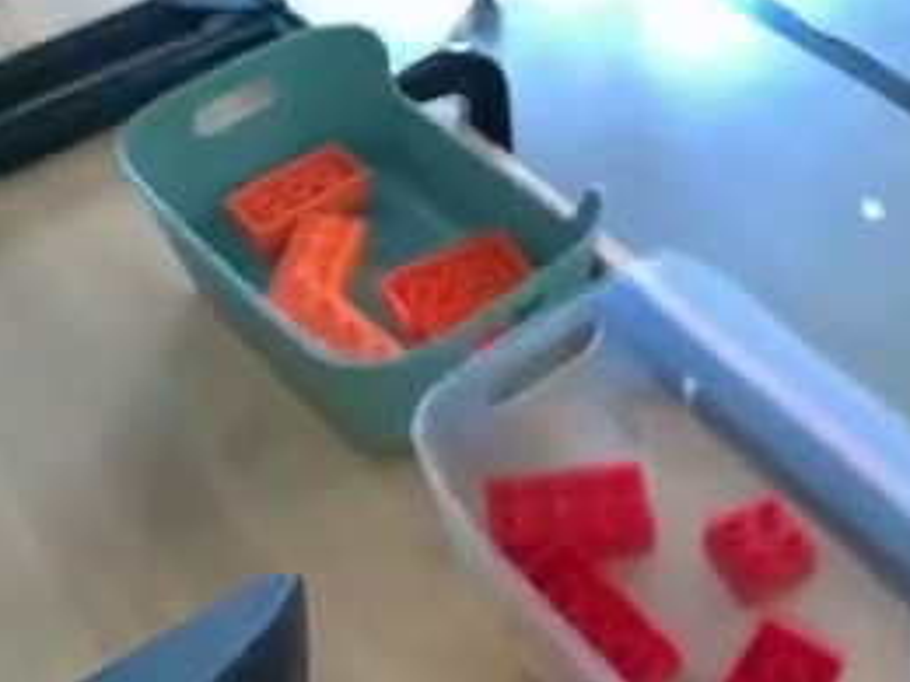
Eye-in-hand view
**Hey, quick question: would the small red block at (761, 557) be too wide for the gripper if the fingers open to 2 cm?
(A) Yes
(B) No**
A

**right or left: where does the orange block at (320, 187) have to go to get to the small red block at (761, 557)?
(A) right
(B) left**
A

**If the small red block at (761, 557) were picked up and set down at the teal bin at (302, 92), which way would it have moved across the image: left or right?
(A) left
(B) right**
A

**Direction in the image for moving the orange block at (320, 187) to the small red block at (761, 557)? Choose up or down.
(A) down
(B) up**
A

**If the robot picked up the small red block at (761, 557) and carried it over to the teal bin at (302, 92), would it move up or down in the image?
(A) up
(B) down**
A

